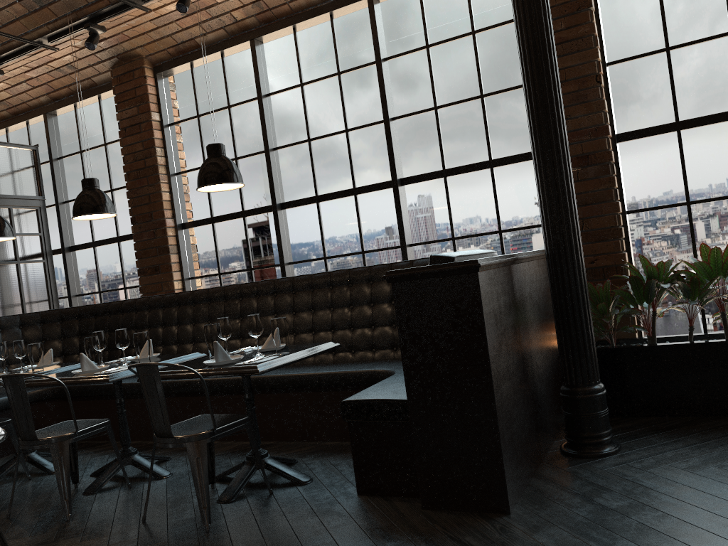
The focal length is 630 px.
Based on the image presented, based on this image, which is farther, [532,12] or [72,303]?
[72,303]

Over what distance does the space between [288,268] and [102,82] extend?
2.98 m

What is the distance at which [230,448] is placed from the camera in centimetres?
468

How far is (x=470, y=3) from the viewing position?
495cm

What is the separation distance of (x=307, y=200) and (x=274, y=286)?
0.91 m

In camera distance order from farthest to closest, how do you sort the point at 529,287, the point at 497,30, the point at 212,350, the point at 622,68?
the point at 497,30 → the point at 622,68 → the point at 212,350 → the point at 529,287

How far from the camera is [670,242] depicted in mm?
4427

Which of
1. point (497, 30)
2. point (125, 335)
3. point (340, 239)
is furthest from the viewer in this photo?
point (340, 239)

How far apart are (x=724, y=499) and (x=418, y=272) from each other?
5.31ft

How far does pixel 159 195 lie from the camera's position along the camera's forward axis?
247 inches

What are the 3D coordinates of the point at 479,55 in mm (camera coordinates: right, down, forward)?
(907, -1711, 4951)

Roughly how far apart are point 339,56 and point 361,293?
2.16m

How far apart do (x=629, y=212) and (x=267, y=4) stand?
138 inches

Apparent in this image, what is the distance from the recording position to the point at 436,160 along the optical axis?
517cm

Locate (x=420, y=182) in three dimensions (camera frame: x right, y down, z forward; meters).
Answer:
(0.47, -0.75, 5.23)

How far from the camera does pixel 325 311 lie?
502cm

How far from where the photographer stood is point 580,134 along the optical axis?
445 centimetres

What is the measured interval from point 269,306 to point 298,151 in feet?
4.89

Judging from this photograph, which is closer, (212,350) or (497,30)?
(212,350)

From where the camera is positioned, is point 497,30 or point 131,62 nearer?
point 497,30

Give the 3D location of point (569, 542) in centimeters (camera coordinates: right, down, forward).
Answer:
(81, 106, 248)

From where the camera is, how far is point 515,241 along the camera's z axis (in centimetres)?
492

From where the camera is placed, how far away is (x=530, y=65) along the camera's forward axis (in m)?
3.49
